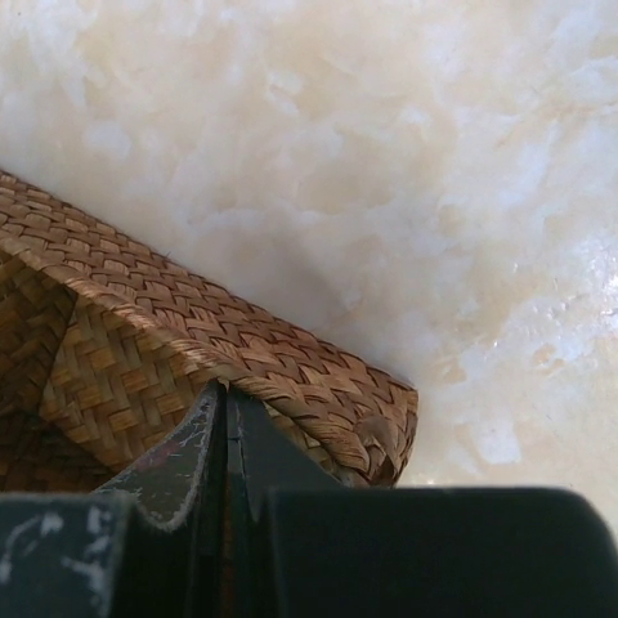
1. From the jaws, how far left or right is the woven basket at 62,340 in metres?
Left 0.078 m.
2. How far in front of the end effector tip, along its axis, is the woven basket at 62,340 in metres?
Approximately 0.071 m.
